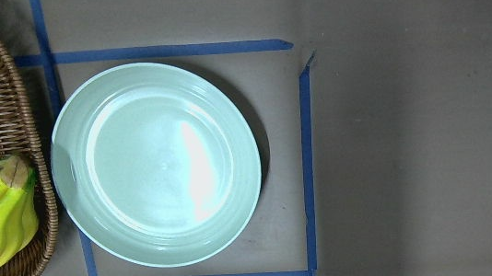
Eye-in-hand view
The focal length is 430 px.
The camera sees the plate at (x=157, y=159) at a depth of 0.417 metres.
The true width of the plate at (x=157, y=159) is 0.197 metres.
